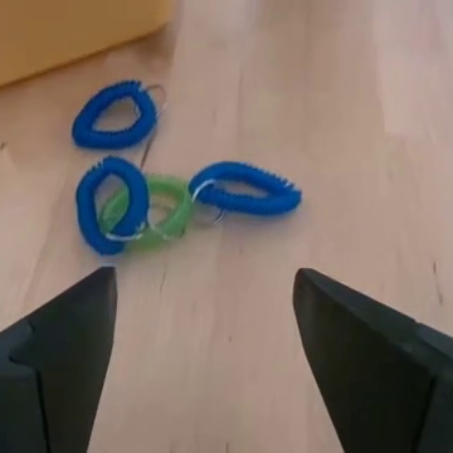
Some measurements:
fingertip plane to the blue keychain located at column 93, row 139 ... 15.2 cm
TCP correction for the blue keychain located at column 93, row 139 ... Left 5.4 cm, up 1.8 cm
